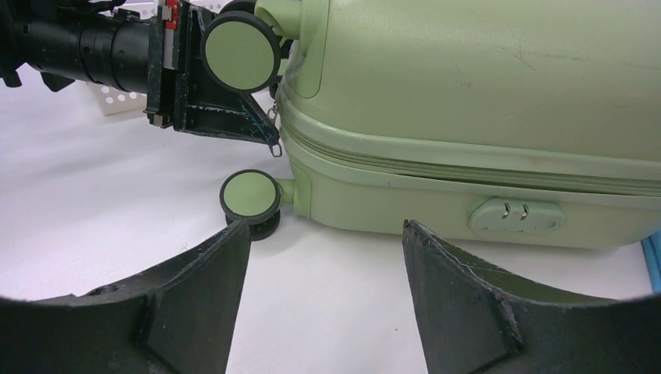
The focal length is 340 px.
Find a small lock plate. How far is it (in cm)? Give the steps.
Pixel: (506, 214)
Edge pixels: (470, 215), (564, 216)
Apparent span = √((564 - 470)² + (216 - 215)²) = 94 px
True span ≈ 7.8 cm
Depth = focal length × true span / apparent span = 340 × 7.8 / 94 = 28.2 cm
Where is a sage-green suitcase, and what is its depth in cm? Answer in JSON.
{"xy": [469, 108], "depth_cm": 22.7}
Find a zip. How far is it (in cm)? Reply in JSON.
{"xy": [528, 179], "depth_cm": 26.1}
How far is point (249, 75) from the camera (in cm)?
23.8
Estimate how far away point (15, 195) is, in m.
0.340
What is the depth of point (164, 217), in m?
0.341
